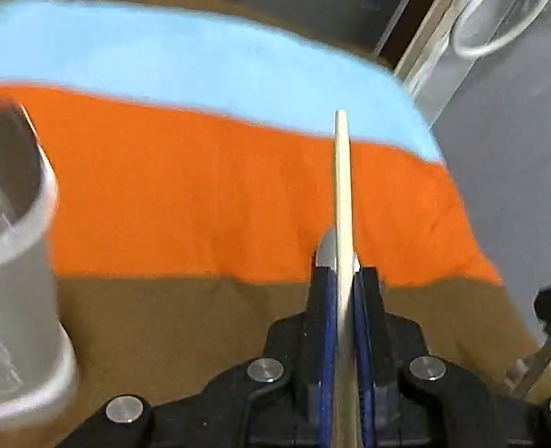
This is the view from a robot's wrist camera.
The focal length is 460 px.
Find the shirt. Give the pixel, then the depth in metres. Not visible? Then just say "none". none
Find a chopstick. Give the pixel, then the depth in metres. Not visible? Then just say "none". (344,180), 0.14 meters
